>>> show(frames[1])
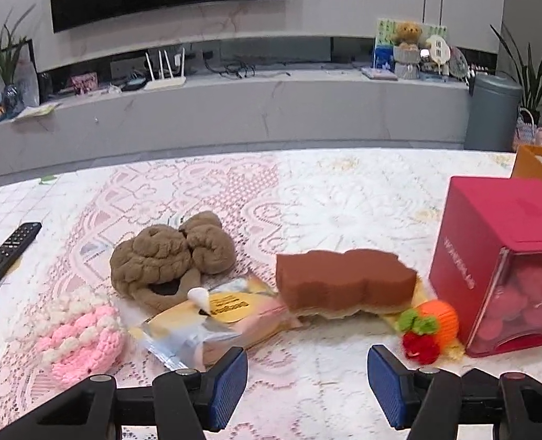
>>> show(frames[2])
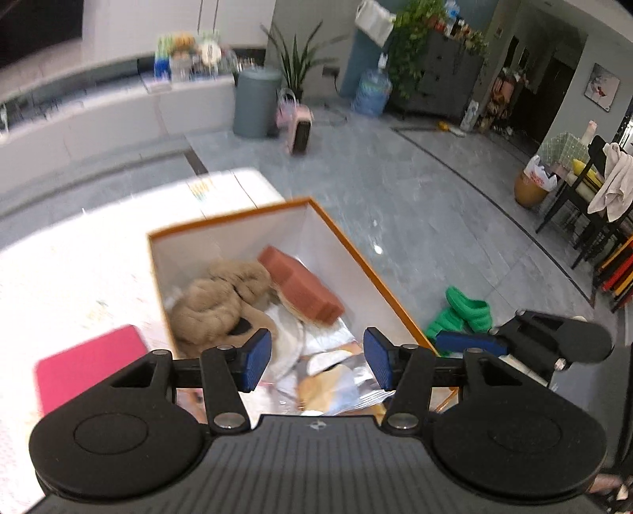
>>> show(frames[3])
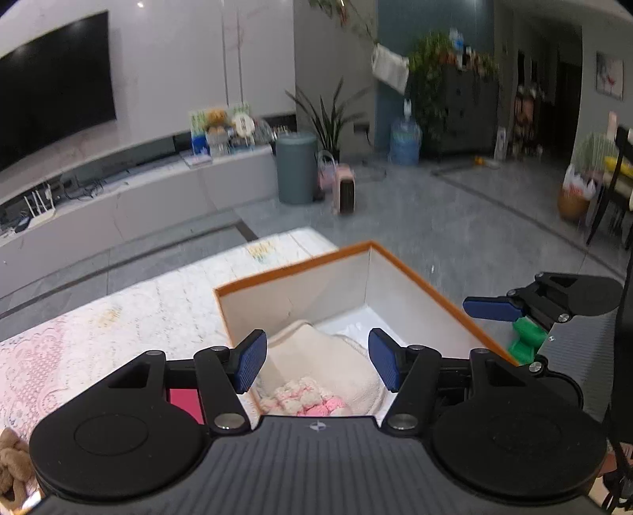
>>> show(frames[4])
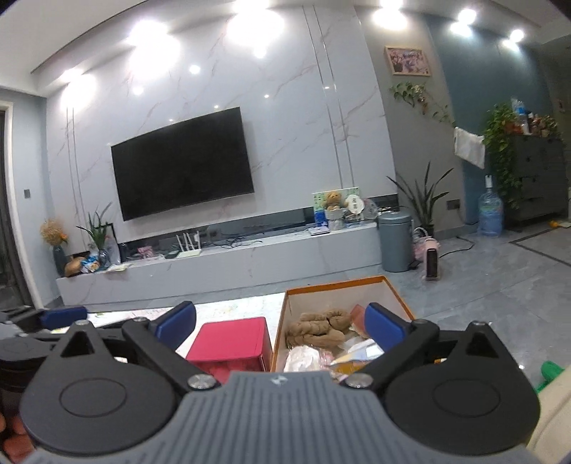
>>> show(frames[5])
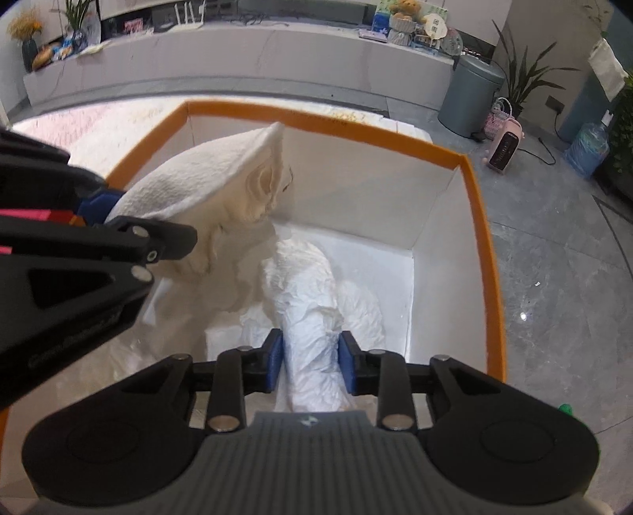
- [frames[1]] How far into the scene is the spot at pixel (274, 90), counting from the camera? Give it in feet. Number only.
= 5.7
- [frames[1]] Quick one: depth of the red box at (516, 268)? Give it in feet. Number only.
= 0.8
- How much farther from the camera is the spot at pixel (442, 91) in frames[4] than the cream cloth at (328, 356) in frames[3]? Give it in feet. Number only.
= 5.2
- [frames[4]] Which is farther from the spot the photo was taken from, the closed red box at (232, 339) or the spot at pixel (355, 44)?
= spot at pixel (355, 44)
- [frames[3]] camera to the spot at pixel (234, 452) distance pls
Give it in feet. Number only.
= 0.2
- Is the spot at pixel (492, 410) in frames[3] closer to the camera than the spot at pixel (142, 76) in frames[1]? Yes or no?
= Yes
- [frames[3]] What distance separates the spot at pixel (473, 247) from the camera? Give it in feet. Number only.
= 4.4
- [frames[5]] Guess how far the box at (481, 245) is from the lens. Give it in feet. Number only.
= 0.5
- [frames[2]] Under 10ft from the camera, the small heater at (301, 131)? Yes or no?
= Yes
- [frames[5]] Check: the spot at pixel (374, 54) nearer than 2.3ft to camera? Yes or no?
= No
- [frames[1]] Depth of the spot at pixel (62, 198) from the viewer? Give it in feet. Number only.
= 2.0
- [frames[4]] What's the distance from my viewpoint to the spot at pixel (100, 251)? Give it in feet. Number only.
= 6.8
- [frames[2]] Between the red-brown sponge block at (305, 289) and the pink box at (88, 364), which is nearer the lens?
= pink box
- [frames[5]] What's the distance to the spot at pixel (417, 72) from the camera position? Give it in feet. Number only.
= 4.0
